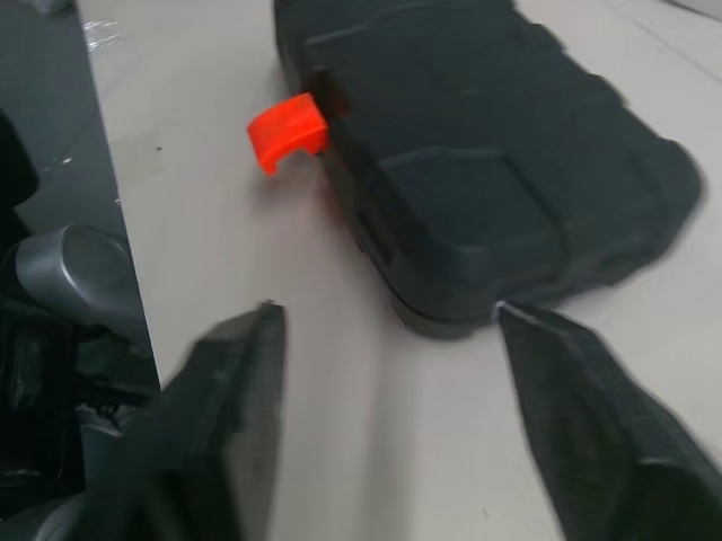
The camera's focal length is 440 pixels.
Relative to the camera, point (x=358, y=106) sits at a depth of 203 mm.
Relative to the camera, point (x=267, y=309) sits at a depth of 98 mm.
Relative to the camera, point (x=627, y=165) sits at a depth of 176 mm.
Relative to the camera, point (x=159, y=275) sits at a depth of 237 mm.
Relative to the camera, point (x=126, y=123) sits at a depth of 311 mm.
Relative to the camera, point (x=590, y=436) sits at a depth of 62 mm.
